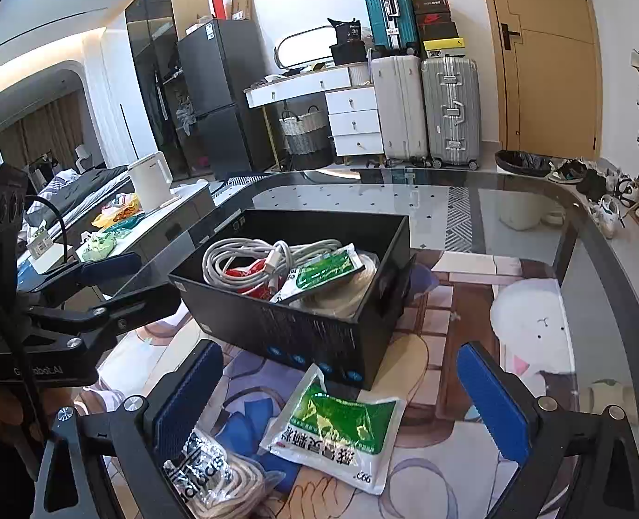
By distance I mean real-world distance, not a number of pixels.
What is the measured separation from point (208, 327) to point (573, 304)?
346 millimetres

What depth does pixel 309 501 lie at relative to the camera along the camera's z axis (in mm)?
125

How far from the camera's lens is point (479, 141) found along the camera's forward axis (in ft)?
4.833

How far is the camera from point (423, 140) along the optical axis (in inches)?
64.48

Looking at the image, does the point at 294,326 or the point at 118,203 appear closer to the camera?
the point at 294,326

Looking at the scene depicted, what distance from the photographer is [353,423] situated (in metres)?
0.152

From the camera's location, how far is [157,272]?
408 mm

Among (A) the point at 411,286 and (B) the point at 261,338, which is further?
(A) the point at 411,286

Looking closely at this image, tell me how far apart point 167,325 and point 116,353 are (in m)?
0.080

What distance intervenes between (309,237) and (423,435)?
19.6 centimetres

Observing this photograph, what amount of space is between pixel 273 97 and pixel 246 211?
194.5 centimetres

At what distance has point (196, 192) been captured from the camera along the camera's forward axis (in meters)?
1.077

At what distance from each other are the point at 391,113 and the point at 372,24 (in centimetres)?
63.2

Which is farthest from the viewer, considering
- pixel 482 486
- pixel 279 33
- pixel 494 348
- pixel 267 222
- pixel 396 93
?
pixel 279 33

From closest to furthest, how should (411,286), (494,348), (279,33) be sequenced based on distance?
(494,348) → (411,286) → (279,33)

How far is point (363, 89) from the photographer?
1.597 meters

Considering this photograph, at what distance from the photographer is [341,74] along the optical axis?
5.154ft

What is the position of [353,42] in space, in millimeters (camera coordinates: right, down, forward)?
(187, -1403, 1447)

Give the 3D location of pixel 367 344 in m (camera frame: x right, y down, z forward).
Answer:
(0.027, 0.050, 0.161)

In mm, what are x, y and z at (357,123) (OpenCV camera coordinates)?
(241, -914, 1750)

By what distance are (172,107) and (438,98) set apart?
2426mm

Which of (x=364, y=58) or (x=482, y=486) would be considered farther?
(x=364, y=58)

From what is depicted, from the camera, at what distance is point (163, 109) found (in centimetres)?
229.9
